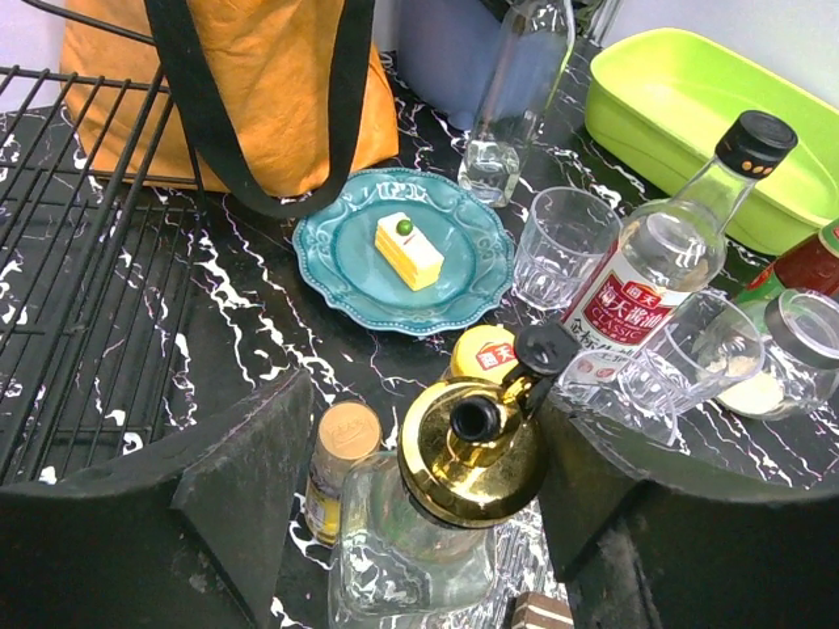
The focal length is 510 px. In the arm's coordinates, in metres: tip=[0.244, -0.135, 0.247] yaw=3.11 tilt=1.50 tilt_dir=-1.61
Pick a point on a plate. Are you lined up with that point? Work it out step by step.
Plate: at (342, 265)
Spot straight below the gripper: (389, 462)
Gap right in the picture ≈ -0.035 m
Gap up in the picture ≈ 0.245 m
Picture right, in the arm's axes = (cos(yaw), sin(yaw)) = (cos(3.11), sin(3.11)) = (-1.000, 0.032)
Picture up, in the arm's axes = (-sin(yaw), cos(yaw)) = (-0.032, -1.000)
Move = gap right × picture right + gap up × picture up = -0.035 × (-1.000, 0.032) + 0.245 × (-0.032, -1.000) = (0.027, -0.246) m
Target = tip + move = (0.244, -0.135) + (0.027, -0.246) = (0.271, -0.381) m
Length of the move = √(0.027² + (-0.246)²) = 0.247 m
Lined up (within 0.02 m)? 0.247 ≥ 0.02, so no
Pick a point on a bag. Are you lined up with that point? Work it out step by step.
Bag: at (286, 72)
Spot straight below the gripper: (389, 462)
Gap right in the picture ≈ -0.093 m
Gap up in the picture ≈ 0.316 m
Picture right, in the arm's axes = (cos(yaw), sin(yaw)) = (cos(3.11), sin(3.11)) = (-1.000, 0.032)
Picture up, in the arm's axes = (-sin(yaw), cos(yaw)) = (-0.032, -1.000)
Move = gap right × picture right + gap up × picture up = -0.093 × (-1.000, 0.032) + 0.316 × (-0.032, -1.000) = (0.083, -0.319) m
Target = tip + move = (0.244, -0.135) + (0.083, -0.319) = (0.327, -0.454) m
Length of the move = √(0.083² + (-0.319)²) = 0.330 m
Lined up (within 0.02 m)? 0.330 ≥ 0.02, so no
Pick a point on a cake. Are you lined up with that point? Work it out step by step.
Cake: at (403, 245)
Spot straight below the gripper: (389, 462)
Gap right in the picture ≈ 0.016 m
Gap up in the picture ≈ 0.243 m
Picture right, in the arm's axes = (cos(yaw), sin(yaw)) = (cos(3.11), sin(3.11)) = (-1.000, 0.032)
Picture up, in the arm's axes = (-sin(yaw), cos(yaw)) = (-0.032, -1.000)
Move = gap right × picture right + gap up × picture up = 0.016 × (-1.000, 0.032) + 0.243 × (-0.032, -1.000) = (-0.024, -0.242) m
Target = tip + move = (0.244, -0.135) + (-0.024, -0.242) = (0.220, -0.377) m
Length of the move = √((-0.024)² + (-0.242)²) = 0.243 m
Lined up (within 0.02 m)? 0.243 ≥ 0.02, so no
